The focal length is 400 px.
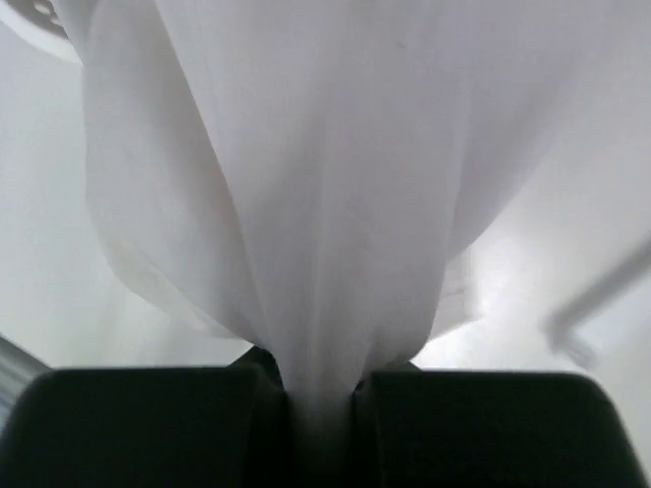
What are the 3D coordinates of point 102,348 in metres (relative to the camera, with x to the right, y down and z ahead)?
(-0.229, 0.102, 0.398)

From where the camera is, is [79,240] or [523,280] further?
[79,240]

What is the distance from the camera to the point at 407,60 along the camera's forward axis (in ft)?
0.86

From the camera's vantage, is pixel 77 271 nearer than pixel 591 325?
No

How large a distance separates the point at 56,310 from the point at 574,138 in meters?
0.48

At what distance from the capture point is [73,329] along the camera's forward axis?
397 mm

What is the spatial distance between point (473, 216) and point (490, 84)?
93 mm

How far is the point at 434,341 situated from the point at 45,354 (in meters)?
0.40

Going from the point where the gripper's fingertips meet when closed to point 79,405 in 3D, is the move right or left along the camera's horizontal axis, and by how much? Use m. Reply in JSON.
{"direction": "left", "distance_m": 0.019}

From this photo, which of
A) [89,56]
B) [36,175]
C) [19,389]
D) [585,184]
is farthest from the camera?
[19,389]

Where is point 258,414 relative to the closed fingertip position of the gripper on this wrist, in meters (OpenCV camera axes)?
(-0.005, -0.002, -0.112)

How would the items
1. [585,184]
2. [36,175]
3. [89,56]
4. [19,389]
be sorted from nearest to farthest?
[89,56]
[585,184]
[36,175]
[19,389]

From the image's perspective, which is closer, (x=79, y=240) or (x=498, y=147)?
(x=498, y=147)

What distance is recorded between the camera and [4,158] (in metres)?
0.35

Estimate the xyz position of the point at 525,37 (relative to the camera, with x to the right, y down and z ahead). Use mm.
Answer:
(130, -139, 261)

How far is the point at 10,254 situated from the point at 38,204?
0.07m

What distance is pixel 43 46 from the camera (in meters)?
0.24

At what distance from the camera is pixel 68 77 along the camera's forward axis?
31.9cm

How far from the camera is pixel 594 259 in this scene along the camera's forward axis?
297mm

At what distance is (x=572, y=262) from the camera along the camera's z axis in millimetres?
301

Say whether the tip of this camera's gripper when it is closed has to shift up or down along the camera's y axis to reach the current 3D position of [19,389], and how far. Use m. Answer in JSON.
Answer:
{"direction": "down", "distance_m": 0.139}

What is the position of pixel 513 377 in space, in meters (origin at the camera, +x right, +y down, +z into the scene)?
(0.016, 0.011, 0.034)

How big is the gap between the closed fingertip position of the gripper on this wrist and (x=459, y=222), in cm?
18.7

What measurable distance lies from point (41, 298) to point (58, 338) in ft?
0.15

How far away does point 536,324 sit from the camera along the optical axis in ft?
1.04

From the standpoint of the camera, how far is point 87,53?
0.789ft

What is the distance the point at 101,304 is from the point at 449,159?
1.124 feet
